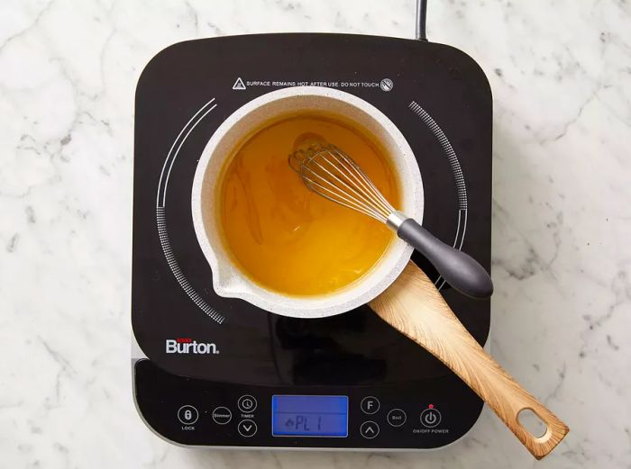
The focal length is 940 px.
Find the distance between the induction cooktop at x=251, y=343 and the whisk wire loop at x=340, y=180. Answer in millimetres. Answer in JSON.
Answer: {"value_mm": 159}
what's the real distance the whisk at x=372, y=203 to the control panel at x=305, y=411
Answer in millimetres. Answer in JSON.
Answer: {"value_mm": 192}
What is the longest dimension of the whisk, in millimetres? Answer in JSON.
Answer: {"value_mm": 200}
Estimate the actual length of the control panel. Answer in millimetres. Answer in JSON.
Answer: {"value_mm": 294}
Looking at the induction cooktop, how wide is it, in millimetres? Answer in JSON.
Answer: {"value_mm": 311}
